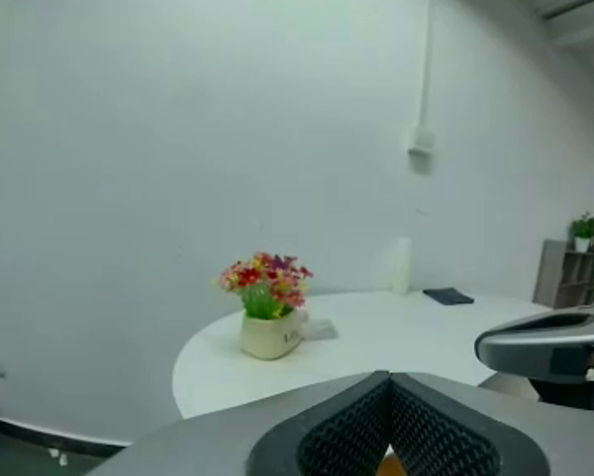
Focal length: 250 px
Which is nearest the camera out of the spot at 228,63 and the spot at 360,453?
Answer: the spot at 360,453
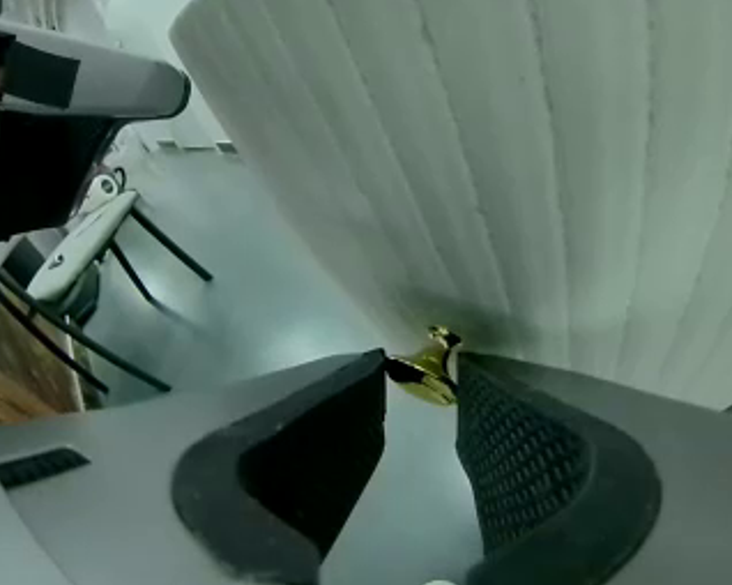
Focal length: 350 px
Which is nearest the camera out of the spot at 226,143 and the spot at 284,289?
Answer: the spot at 284,289
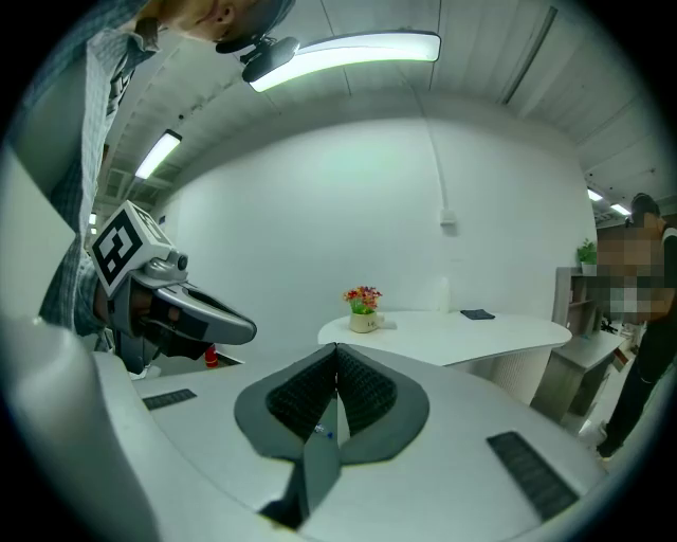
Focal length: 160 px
Which is nearest the camera out of the spot at 221,277 and the spot at 284,155?
Answer: the spot at 284,155
